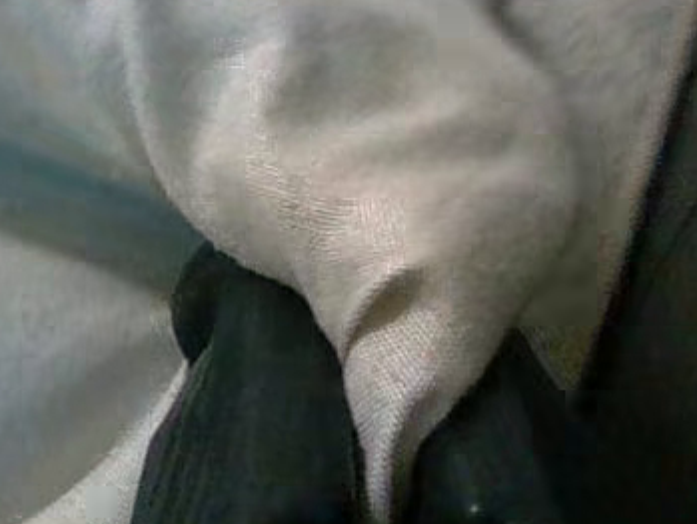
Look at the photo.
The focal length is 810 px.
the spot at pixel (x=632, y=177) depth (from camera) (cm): 53.7
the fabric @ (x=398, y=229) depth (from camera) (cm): 6.7
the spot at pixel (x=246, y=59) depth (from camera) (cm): 8.2
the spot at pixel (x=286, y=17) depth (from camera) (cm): 8.4
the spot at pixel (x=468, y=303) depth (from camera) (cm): 6.4
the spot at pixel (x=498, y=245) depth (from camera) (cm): 6.8
